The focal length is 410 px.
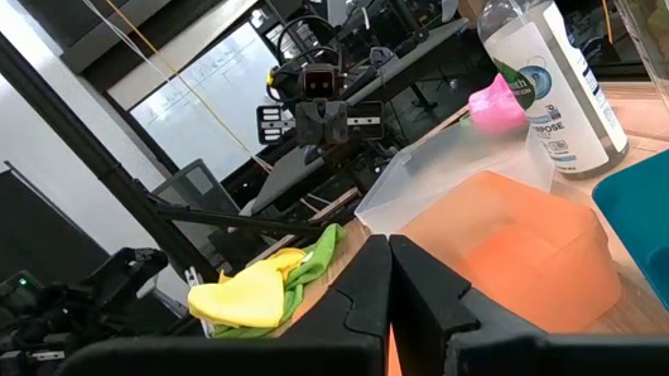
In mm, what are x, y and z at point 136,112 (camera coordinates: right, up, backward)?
(-1694, 646, -3594)

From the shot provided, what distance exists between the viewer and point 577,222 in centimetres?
29.9

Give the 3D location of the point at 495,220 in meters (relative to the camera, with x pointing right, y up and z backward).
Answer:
(0.173, -0.035, -0.434)

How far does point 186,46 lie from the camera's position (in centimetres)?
375.4

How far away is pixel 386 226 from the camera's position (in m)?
0.566

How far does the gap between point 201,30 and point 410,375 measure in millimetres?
4161

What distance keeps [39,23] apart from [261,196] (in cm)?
343.1

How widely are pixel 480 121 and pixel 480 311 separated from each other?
0.630 meters

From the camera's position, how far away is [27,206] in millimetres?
2251

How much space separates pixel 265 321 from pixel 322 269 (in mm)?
122

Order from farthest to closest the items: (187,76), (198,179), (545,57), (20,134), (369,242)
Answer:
1. (187,76)
2. (20,134)
3. (198,179)
4. (545,57)
5. (369,242)

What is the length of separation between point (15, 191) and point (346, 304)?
2.762 metres

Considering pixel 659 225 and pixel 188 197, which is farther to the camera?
pixel 188 197

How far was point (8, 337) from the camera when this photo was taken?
27.19 inches

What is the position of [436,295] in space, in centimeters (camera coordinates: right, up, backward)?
(1.8, -1.9, -7.1)

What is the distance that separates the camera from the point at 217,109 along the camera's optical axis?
3.697 meters

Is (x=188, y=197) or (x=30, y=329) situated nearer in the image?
(x=30, y=329)

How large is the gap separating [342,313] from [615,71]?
2.251 ft

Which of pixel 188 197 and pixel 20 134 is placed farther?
pixel 20 134

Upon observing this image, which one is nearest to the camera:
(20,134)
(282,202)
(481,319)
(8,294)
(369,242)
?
(481,319)

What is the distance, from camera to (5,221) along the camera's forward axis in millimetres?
2156

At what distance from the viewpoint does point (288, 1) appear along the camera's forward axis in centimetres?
380.9

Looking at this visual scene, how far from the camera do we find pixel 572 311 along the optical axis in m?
0.276
